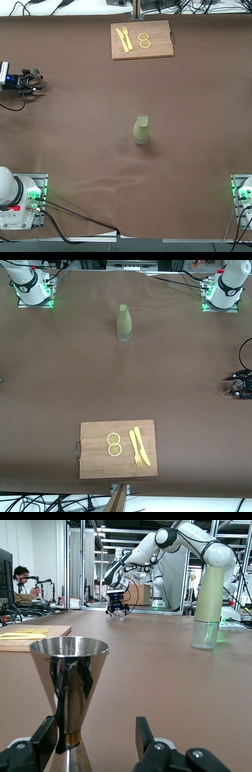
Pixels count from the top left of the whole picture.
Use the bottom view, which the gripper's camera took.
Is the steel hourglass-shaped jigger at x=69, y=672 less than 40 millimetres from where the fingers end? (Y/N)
N
